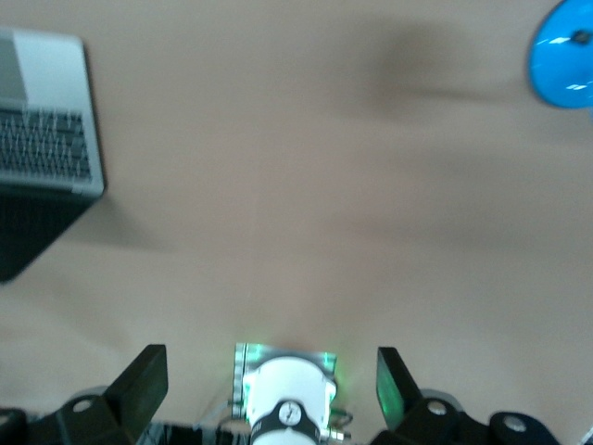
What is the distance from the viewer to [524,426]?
0.09 metres

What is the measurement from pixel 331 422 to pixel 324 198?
52.5 centimetres

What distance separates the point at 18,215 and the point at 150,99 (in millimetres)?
240

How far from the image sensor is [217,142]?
511 millimetres

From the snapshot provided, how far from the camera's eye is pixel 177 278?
0.62m

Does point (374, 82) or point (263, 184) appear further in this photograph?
point (263, 184)

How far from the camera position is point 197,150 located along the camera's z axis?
0.52m

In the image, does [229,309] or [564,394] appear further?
[564,394]

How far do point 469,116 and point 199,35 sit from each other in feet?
1.21

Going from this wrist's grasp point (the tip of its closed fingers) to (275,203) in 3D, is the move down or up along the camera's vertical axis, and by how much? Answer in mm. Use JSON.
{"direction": "up", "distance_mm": 91}

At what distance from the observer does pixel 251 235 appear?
0.58 metres

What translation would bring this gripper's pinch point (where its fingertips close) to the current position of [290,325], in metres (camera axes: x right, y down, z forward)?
(-0.005, 0.128, 0.497)

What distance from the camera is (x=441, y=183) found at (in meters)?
0.53

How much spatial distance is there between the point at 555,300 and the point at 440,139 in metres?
0.37

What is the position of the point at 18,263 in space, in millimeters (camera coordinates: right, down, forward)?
(-319, 45, 405)

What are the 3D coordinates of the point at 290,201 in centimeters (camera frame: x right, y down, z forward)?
(-1.3, -3.4, 54.9)

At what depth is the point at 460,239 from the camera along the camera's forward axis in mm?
568

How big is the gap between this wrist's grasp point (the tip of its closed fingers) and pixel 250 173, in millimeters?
395

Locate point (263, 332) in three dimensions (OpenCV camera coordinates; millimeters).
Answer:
(-66, 203, 670)

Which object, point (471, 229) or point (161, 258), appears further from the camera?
point (161, 258)

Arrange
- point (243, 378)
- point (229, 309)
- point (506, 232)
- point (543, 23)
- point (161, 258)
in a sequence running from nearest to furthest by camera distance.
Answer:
point (543, 23), point (506, 232), point (161, 258), point (229, 309), point (243, 378)

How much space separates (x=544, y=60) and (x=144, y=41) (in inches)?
19.79

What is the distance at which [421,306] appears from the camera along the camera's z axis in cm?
63.0

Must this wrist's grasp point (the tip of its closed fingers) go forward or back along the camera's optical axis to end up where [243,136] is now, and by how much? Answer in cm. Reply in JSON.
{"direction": "forward", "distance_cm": 34.2}

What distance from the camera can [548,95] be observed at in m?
0.46

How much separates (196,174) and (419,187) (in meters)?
0.33

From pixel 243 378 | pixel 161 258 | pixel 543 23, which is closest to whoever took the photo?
pixel 543 23
